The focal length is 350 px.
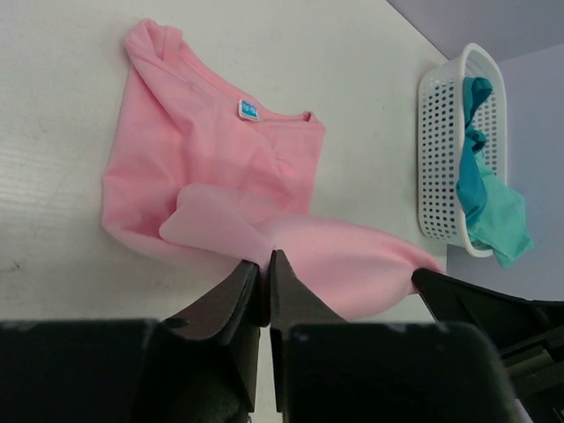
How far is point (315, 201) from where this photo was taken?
0.430 metres

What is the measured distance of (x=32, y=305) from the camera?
0.234 m

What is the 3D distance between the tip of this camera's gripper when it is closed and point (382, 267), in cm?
13.5

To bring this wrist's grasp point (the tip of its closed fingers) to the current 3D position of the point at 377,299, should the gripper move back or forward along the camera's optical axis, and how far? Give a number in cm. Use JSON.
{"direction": "forward", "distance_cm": 9.5}

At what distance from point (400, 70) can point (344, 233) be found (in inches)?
17.73

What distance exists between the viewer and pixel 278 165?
1.213 feet

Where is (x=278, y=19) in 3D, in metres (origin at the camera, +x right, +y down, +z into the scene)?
(-0.001, -0.221, 0.388)

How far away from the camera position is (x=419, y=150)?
1.959ft

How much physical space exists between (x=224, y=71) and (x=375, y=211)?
0.303m

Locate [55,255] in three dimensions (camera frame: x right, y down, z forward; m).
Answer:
(-0.158, 0.028, 0.243)

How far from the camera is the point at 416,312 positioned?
61.1 cm

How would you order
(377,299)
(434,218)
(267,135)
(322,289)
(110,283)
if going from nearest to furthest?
(322,289), (377,299), (110,283), (267,135), (434,218)

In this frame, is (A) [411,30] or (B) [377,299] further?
(A) [411,30]

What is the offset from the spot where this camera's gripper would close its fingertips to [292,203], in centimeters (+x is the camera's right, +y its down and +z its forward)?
(1.9, -3.1, 24.5)

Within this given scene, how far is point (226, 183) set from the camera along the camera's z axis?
329mm

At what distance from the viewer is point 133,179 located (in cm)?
27.5

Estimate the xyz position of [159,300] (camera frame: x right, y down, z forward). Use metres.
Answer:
(-0.103, 0.072, 0.294)

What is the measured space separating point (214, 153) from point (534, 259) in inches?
25.46

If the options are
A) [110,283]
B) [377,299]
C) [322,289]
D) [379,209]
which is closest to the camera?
[322,289]

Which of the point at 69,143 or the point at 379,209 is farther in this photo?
the point at 379,209

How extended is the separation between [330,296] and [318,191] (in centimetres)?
23.7

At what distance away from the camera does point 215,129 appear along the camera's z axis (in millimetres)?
316

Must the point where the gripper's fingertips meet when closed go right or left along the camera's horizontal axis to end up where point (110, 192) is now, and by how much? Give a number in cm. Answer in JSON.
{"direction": "left", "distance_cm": 12.5}

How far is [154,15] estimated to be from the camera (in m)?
0.291

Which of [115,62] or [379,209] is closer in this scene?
[115,62]

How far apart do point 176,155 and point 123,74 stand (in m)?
0.075

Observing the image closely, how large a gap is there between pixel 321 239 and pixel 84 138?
0.189m
